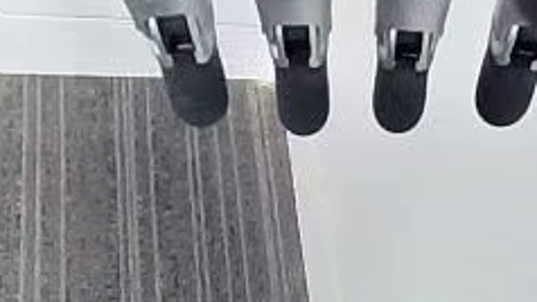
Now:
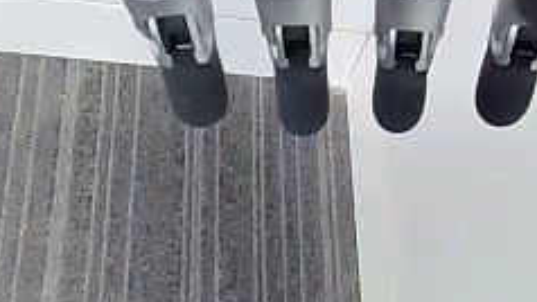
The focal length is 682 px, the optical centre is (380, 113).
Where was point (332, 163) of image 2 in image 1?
[270, 161]
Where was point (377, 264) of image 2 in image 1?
[322, 260]
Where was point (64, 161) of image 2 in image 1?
out of view
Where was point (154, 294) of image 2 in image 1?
out of view
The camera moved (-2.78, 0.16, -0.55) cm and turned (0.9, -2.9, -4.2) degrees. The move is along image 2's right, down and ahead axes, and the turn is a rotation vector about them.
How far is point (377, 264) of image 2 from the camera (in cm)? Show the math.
Same point in image 1: (322, 260)
Lens distortion: small
Corrected for the turn = (322, 260) rotated by (-0.9, 2.9, 4.2) degrees = (345, 267)
Shift in x = 345 - 377 = -32 px
Pixels from centre = 345 - 380 = -35 px
Depth = (focal length * move right - pixels from centre * move ahead) / shift = (682 * (-2.78) - (-35) * (-0.55)) / (-32) = (-1895.96 - 19.25) / (-32) = -1915.21 / (-32) = 59.9 cm
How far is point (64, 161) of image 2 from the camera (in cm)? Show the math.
Same point in image 1: out of view, so can't triangulate
Depth by eye: about 60.7 cm
